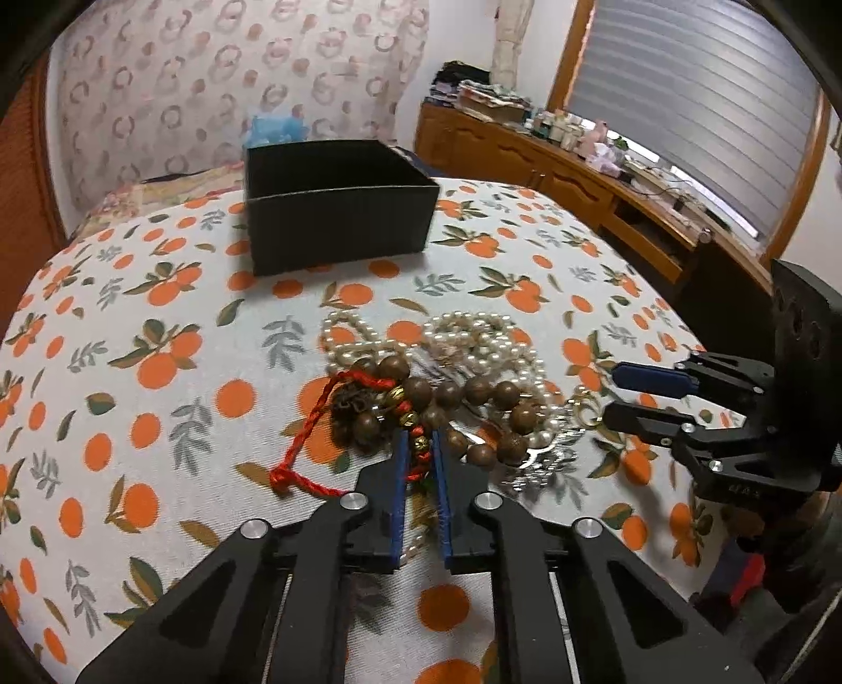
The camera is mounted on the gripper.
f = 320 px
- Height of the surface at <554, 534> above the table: 5.7 centimetres.
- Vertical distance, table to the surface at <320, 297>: 0.0 centimetres.
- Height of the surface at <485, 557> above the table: 5.6 centimetres.
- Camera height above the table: 13.2 centimetres.
